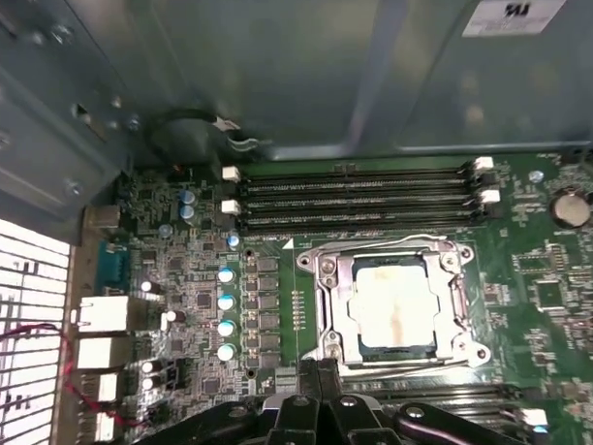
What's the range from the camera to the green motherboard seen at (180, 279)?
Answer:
Around 0.223 metres
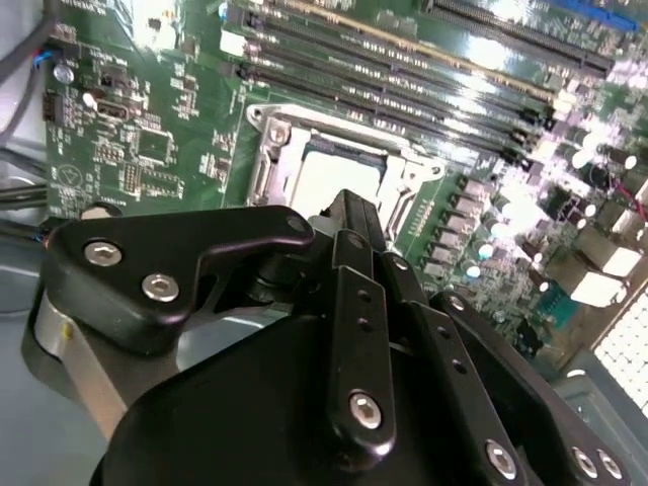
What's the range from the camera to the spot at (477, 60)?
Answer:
Around 0.183 metres
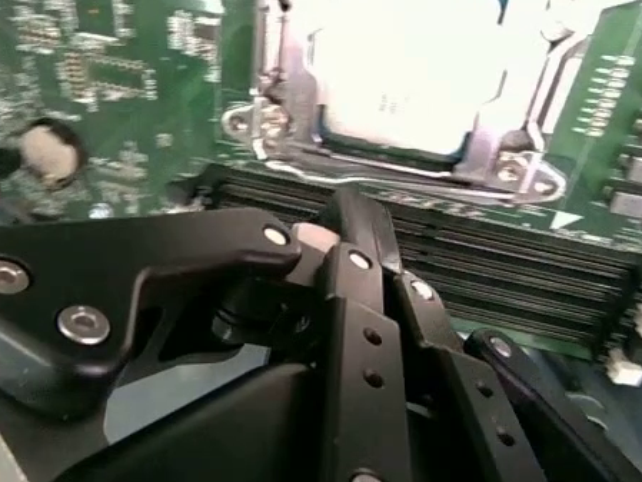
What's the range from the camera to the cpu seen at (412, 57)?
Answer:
Around 0.148 metres
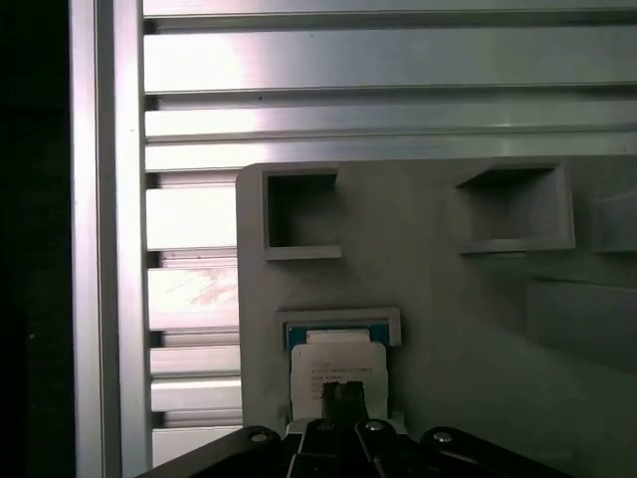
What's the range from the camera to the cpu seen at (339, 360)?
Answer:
Around 0.175 metres
